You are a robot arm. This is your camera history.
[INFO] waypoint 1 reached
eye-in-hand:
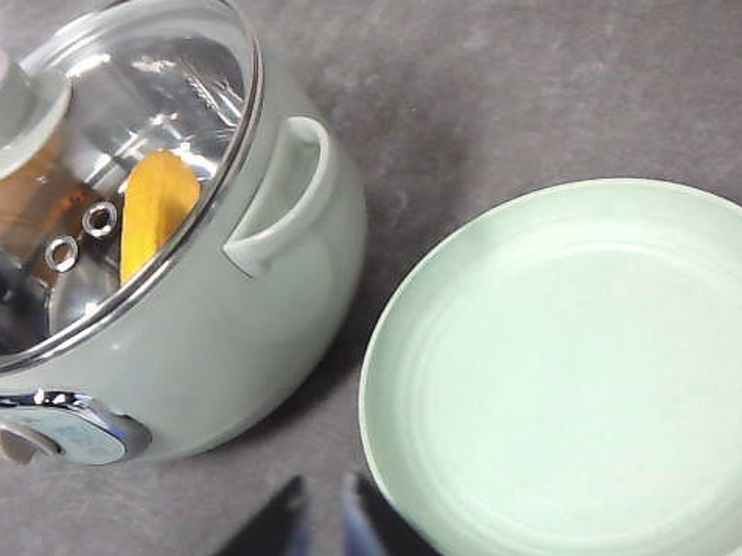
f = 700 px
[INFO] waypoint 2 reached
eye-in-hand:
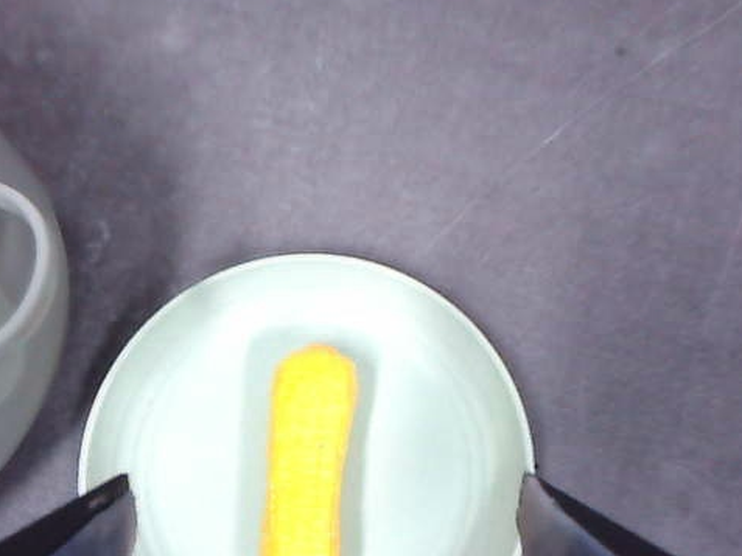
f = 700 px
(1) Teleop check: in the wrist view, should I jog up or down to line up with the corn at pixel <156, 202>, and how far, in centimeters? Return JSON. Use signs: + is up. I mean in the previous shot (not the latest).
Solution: {"up_cm": 1.1}
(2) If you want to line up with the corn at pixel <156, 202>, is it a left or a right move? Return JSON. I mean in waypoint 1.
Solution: {"value": "left"}
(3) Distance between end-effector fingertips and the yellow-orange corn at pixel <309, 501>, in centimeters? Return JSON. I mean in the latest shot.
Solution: {"value_cm": 16.0}
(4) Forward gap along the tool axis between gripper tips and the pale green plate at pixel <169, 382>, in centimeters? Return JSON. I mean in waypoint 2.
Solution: {"value_cm": 19.4}
